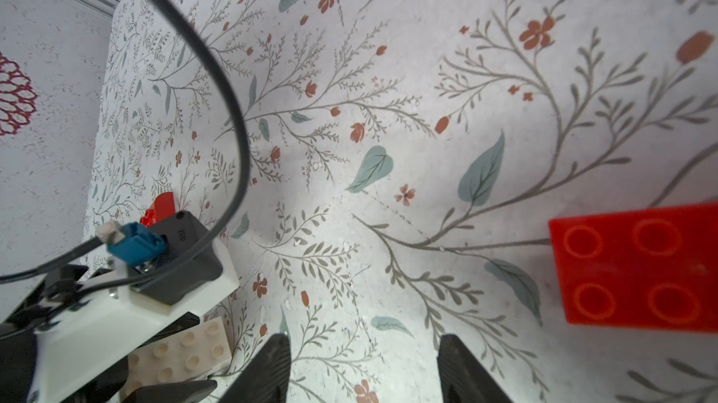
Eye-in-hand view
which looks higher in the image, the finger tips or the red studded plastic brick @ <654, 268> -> The red studded plastic brick @ <654, 268>.
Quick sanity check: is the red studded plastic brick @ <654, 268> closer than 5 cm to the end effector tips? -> No.
